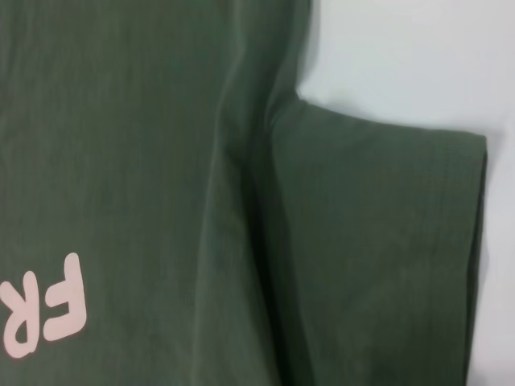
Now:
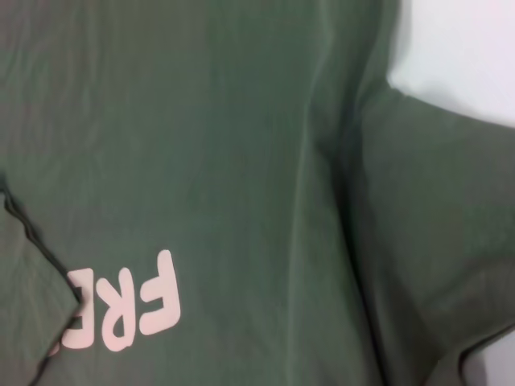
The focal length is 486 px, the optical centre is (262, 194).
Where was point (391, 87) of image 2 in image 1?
[299, 98]
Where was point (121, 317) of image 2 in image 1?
[24, 322]
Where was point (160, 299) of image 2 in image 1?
[66, 304]
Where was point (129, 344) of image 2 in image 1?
[32, 350]
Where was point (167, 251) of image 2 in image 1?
[75, 254]
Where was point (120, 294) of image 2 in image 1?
[24, 299]
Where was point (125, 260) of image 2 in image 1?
[32, 264]
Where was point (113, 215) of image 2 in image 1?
[19, 216]
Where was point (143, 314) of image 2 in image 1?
[48, 320]
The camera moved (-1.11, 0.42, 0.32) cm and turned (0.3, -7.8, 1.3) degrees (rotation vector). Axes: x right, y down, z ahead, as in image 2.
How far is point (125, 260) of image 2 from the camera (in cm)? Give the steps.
Same point in image 1: (32, 264)
Lens distortion: small
With the camera's turn undone = (32, 264) rotated by (-0.3, 7.8, -1.3) degrees = (110, 267)
Parallax in x = 110 - 125 = -15 px
Pixels from centre = 110 - 262 = -152 px
Depth = (focal length * move right - pixels from centre * move ahead) / parallax = (486 * (-1.11) - (-152) * 0.32) / (-15) = (-539.46 - (-48.64)) / (-15) = -490.82 / (-15) = 32.7 cm
